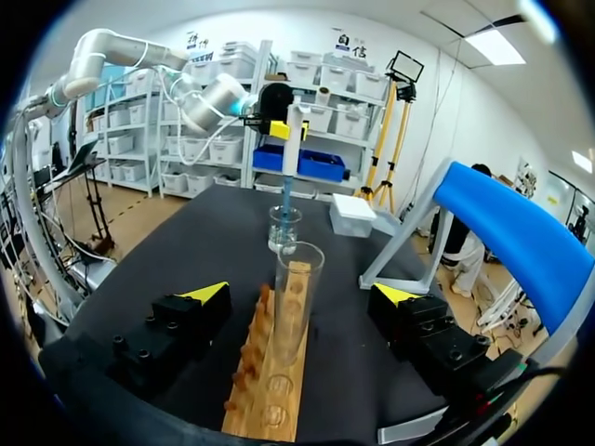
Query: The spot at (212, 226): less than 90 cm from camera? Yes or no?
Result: yes
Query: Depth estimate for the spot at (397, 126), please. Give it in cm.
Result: 194.1 cm
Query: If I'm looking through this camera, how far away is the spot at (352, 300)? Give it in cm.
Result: 31.4 cm
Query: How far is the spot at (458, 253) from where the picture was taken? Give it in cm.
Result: 114.8 cm
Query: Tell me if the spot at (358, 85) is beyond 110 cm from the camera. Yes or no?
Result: yes
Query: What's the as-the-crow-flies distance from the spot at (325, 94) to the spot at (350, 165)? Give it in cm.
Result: 108.2 cm
